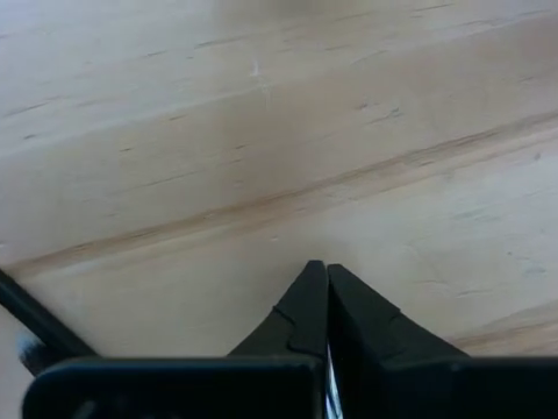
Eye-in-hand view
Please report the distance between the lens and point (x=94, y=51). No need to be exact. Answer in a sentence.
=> The estimated depth of point (x=94, y=51) from the camera is 4 in.
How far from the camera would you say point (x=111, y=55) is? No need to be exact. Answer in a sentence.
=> The estimated depth of point (x=111, y=55) from the camera is 4 in.
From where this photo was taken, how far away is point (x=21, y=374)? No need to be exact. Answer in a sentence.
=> The distance between the lens and point (x=21, y=374) is 4 in.
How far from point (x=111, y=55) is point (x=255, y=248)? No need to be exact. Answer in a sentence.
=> The direct distance between point (x=255, y=248) and point (x=111, y=55) works out to 3 in.
